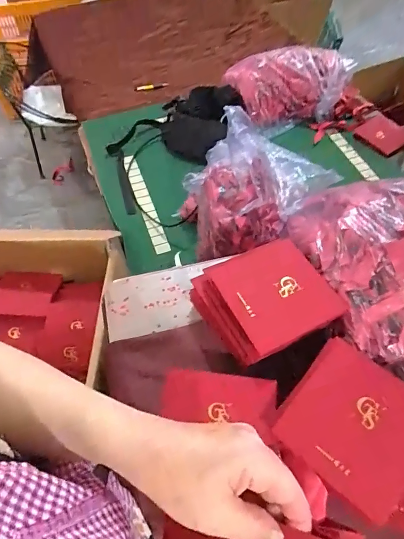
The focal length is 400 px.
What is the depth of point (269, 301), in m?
0.54
